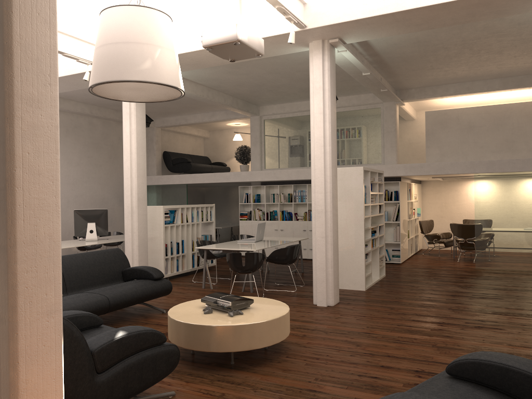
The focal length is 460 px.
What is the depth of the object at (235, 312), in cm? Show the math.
Opposite edges: (228, 314), (242, 312)
True size ≈ 18.8 cm
Size in the image = √((242 - 228)² + (314 - 312)²) = 14 px
Distance = focal length × true size / size in the image = 460 × 18.8 / 14 = 617.7 cm
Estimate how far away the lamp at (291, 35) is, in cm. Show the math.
Opposite edges: (292, 23), (290, 44)
True size ≈ 34.4 cm
Size in the image = √((292 - 290)² + (44 - 23)²) = 21 px
Distance = focal length × true size / size in the image = 460 × 34.4 / 21 = 753.5 cm
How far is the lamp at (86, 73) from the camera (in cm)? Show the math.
Opposite edges: (90, 64), (84, 80)
True size ≈ 35.3 cm
Size in the image = √((90 - 84)² + (80 - 64)²) = 17 px
Distance = focal length × true size / size in the image = 460 × 35.3 / 17 = 955.2 cm
